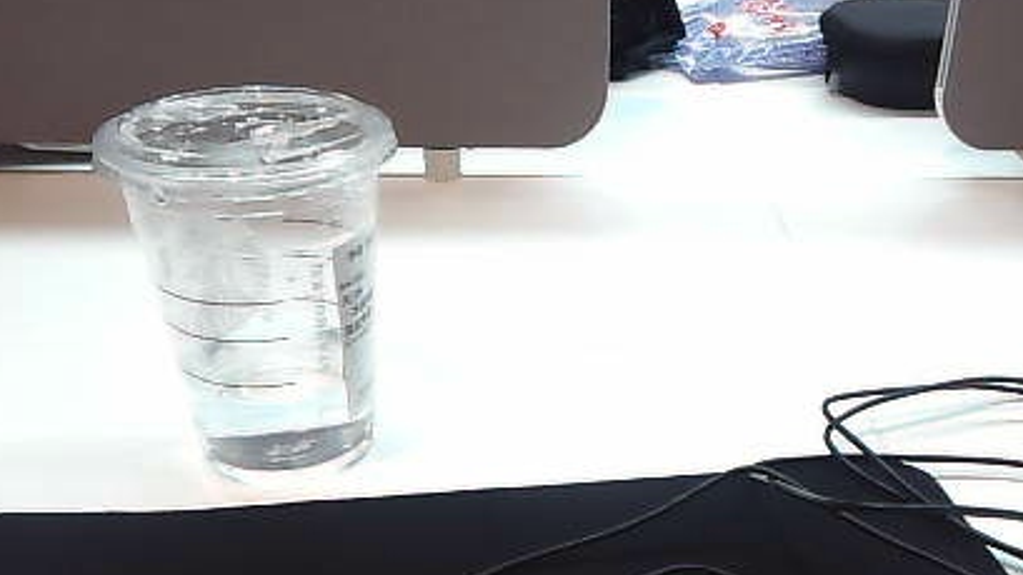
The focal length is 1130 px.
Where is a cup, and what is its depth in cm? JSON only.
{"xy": [251, 178], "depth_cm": 34.7}
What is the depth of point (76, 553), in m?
0.367
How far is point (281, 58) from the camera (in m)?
0.666
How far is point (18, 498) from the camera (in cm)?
40.4
